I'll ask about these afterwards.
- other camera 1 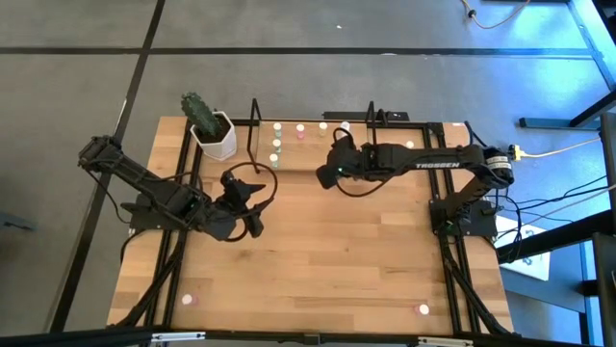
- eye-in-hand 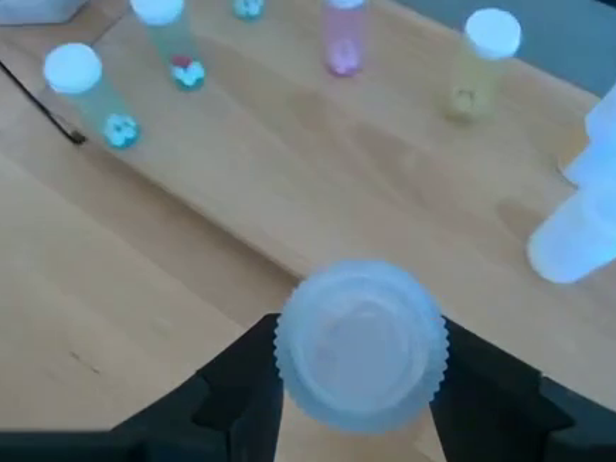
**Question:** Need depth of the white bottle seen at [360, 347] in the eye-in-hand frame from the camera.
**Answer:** 81 millimetres

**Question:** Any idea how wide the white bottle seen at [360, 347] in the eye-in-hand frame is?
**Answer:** 32 millimetres

